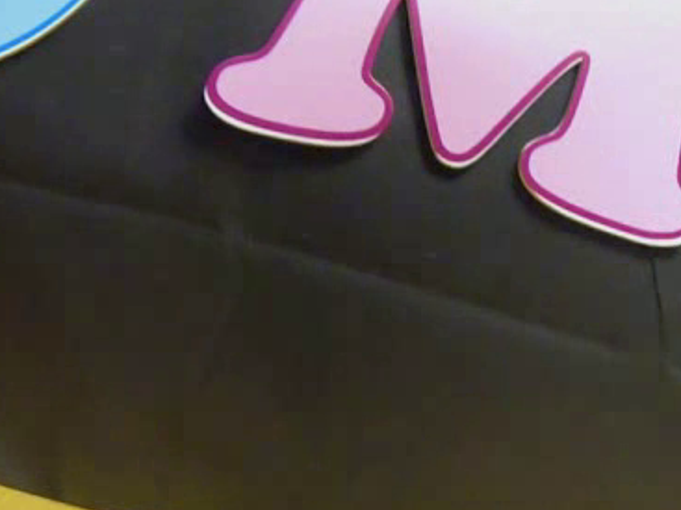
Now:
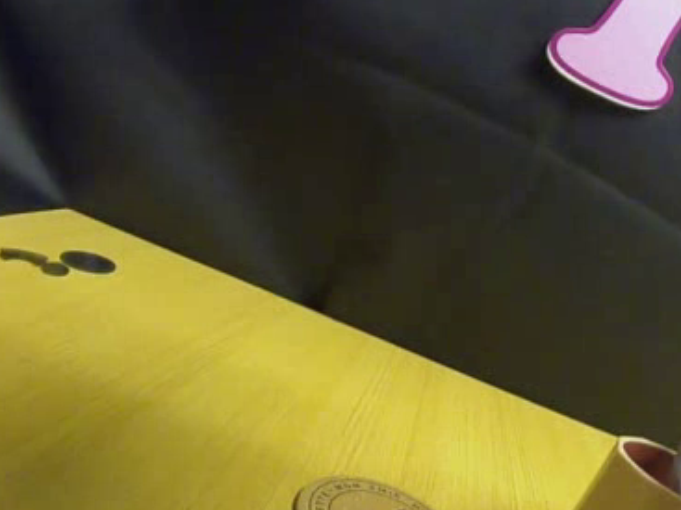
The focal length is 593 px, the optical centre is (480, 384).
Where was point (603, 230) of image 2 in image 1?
[347, 323]
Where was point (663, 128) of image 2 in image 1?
[393, 164]
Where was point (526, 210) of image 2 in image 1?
[236, 320]
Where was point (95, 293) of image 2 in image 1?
out of view
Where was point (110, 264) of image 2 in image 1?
out of view
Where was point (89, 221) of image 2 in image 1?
out of view
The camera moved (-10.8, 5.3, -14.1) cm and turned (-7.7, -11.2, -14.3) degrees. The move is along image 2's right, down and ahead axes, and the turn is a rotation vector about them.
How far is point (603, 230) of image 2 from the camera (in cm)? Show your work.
Same point in image 1: (347, 323)
Lens distortion: too large to triangulate
Depth ≈ 52.8 cm
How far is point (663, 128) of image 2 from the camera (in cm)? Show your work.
Same point in image 1: (393, 164)
Lens distortion: too large to triangulate
Depth ≈ 47.3 cm
